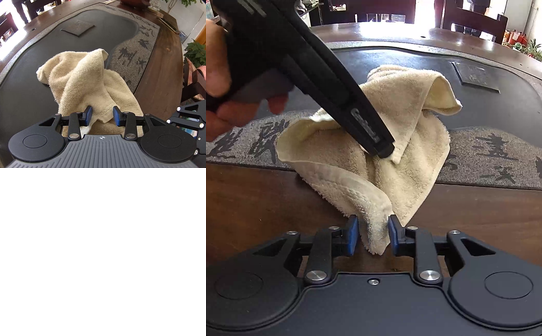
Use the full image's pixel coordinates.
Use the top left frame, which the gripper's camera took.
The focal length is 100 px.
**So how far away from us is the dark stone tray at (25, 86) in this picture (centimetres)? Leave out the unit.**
19.1

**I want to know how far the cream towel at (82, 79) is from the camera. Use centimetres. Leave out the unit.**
13.0

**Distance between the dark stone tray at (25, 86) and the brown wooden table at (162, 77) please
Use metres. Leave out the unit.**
0.372

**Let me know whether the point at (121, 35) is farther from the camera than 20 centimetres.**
Yes.

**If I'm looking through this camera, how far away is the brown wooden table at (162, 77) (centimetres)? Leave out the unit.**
23.4

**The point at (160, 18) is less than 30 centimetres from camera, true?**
No.

